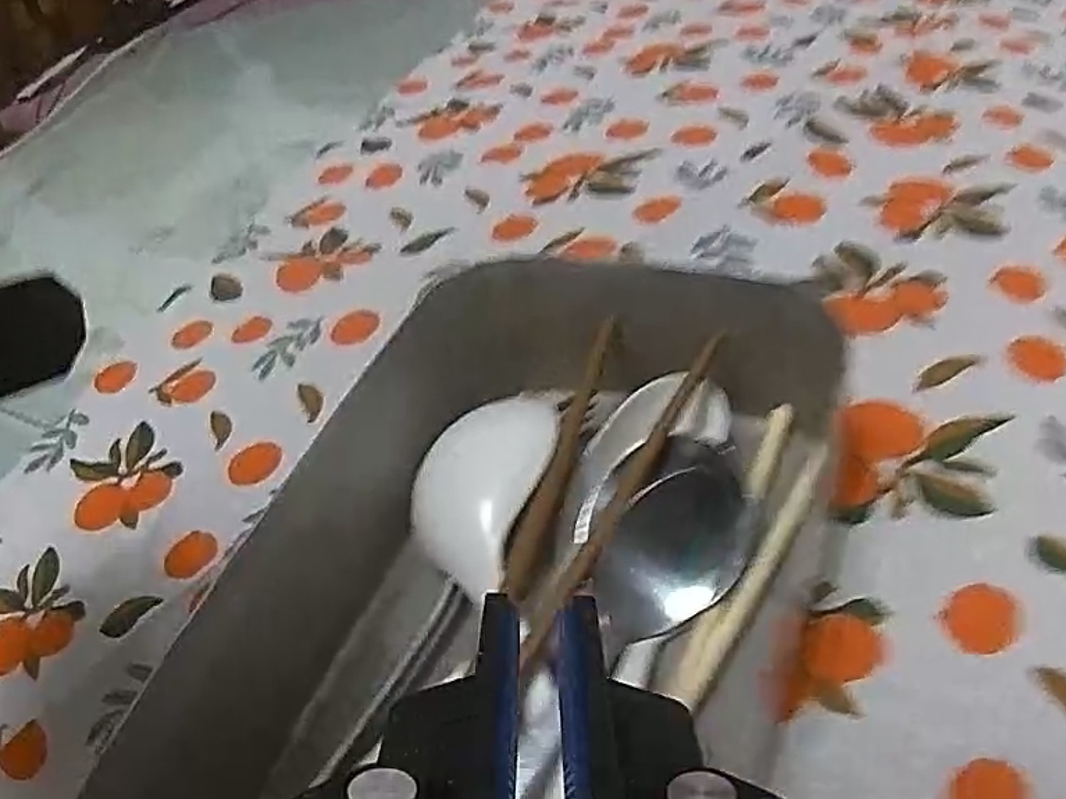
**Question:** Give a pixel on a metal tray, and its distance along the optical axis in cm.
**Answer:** (321, 560), 21.7 cm

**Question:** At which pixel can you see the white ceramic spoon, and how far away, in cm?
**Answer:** (481, 471), 22.3 cm

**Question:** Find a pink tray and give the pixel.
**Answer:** This photo doesn't show any pink tray.

